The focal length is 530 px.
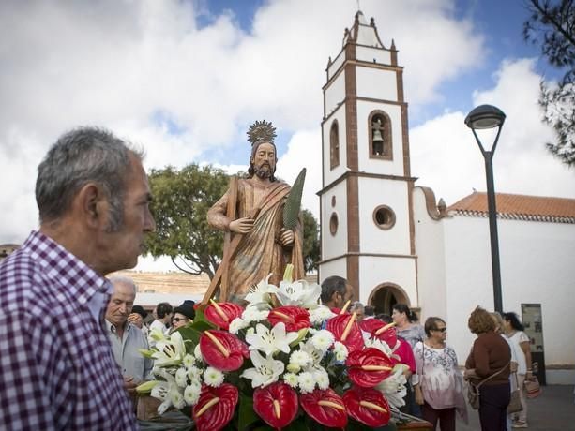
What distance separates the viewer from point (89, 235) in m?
1.39

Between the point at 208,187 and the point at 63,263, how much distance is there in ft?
82.5

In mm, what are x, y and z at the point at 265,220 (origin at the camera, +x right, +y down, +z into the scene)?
(-170, 40, 4205)

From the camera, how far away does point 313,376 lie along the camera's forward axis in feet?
5.72

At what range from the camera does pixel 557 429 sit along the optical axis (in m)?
8.99

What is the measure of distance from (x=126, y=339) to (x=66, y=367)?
10.1 feet

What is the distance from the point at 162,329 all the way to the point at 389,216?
69.9 ft

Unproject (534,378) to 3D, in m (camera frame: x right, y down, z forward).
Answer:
(3.43, 2.27, 7.37)

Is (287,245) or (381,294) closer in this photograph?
(287,245)

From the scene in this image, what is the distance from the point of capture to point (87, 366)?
1219 millimetres

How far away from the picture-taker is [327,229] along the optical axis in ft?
79.6

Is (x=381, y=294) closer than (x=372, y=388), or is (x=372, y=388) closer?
(x=372, y=388)

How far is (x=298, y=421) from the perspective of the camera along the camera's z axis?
1.78 metres

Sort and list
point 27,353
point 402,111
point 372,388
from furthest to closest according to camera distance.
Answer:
point 402,111
point 372,388
point 27,353

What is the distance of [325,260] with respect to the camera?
79.1 feet

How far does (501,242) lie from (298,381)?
20217 millimetres

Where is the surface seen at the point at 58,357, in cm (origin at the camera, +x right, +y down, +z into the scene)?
(-49, 30, 114)

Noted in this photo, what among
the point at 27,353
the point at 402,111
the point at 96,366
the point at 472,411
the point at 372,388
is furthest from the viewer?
the point at 402,111

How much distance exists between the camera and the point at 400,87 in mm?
25395

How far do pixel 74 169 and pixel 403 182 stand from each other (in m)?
22.9

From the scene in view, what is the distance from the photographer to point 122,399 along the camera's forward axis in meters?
1.39

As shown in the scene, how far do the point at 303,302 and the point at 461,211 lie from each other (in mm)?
19827
